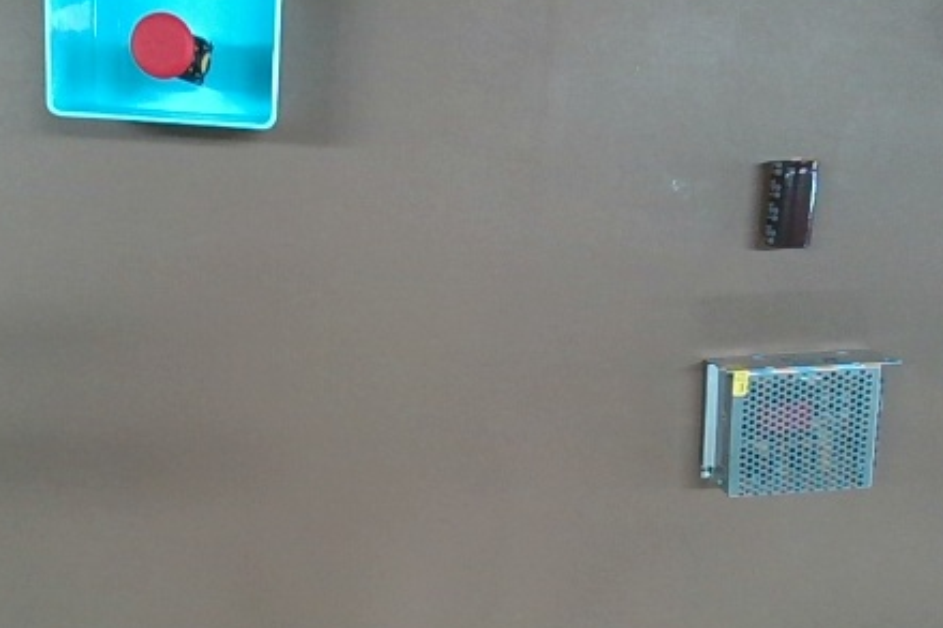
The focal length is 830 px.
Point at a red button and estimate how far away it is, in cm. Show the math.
Pixel: (161, 46)
Edges: (171, 13), (171, 80)
Apparent size = 80 - 13 = 67 px
Physical size ≈ 3.8 cm
Distance from the camera = focal length * physical size / apparent size = 830 * 3.8 / 67 = 47.1 cm
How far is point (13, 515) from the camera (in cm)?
65.2
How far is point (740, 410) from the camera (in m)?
0.603
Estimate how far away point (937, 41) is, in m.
0.578
